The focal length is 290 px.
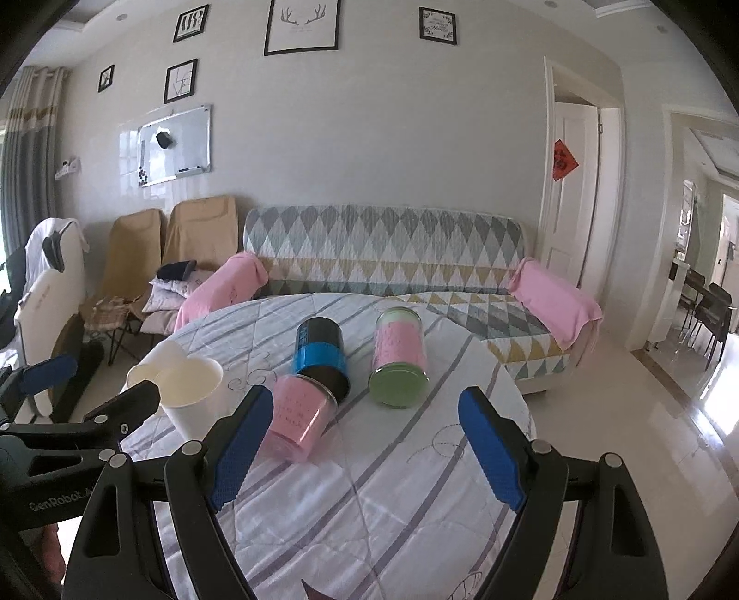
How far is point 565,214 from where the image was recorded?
2003 mm

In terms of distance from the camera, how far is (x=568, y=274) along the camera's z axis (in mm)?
2131

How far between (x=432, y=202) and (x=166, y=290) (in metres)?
1.489

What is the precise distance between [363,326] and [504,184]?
1.516m

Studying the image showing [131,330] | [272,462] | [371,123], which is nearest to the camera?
[272,462]

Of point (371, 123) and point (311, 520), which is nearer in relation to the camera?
point (311, 520)

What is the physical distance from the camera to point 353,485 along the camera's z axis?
0.215 meters

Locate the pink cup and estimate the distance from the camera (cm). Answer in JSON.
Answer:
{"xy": [300, 420], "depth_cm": 22.8}

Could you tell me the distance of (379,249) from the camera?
1372mm

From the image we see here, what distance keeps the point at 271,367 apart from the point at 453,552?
0.302 metres

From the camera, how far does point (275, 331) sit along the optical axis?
0.440m

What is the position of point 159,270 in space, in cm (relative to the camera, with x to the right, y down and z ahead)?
(-105.0, -23.6, 117.0)

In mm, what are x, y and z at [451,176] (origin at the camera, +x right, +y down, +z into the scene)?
(485, -783, 1407)

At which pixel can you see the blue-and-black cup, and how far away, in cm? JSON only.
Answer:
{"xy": [321, 356], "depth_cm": 29.3}

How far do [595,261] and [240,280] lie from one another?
262.8 cm

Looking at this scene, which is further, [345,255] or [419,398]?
[345,255]

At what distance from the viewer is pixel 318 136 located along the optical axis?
127.7 cm

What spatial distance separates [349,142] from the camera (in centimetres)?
130.3

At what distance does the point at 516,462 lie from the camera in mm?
65
